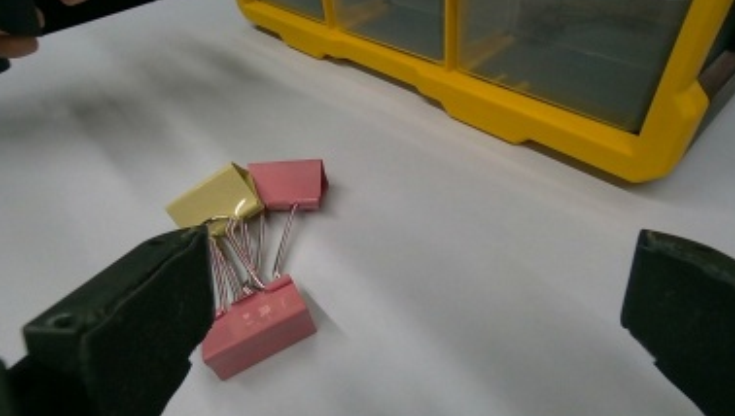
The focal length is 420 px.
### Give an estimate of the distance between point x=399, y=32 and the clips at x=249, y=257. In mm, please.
~181 millimetres.

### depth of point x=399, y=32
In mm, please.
~284 millimetres.

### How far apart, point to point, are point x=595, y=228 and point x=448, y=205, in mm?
~70 millimetres.

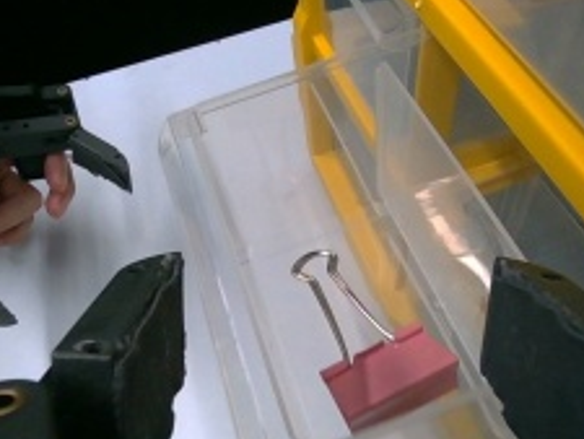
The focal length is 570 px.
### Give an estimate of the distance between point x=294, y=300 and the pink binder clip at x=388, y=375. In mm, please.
~176 millimetres.

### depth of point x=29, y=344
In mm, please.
~364 millimetres.

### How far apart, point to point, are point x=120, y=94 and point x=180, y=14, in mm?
~221 millimetres.

